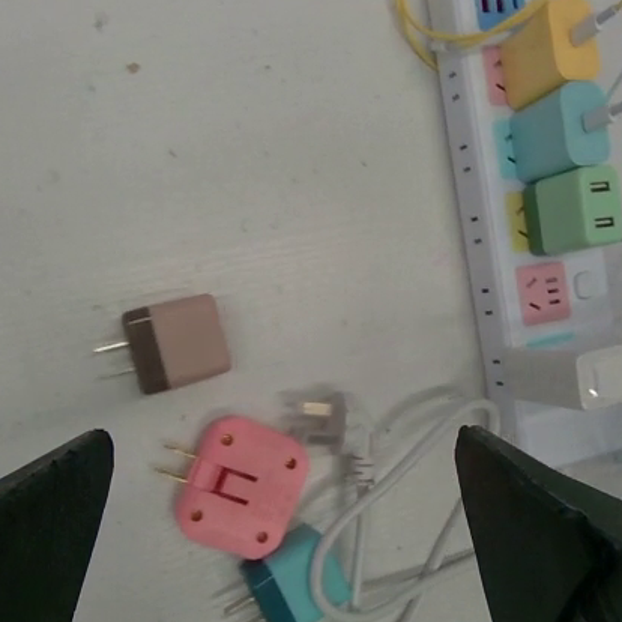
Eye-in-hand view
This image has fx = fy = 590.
Comparing the teal plug located at (553,140) with the white charger plug located at (573,376), the object farther away from the gripper's fingertips is the teal plug.
Between the white power strip and the pink plug located at (236,504), the object the gripper's fingertips would have to travel farther to reach is the white power strip.
In this shot, the vertical image direction of the teal plug located at (553,140) with respect to the brown adapter is up.
The horizontal direction the white charger plug located at (573,376) must move in the image to reach the brown adapter is left.
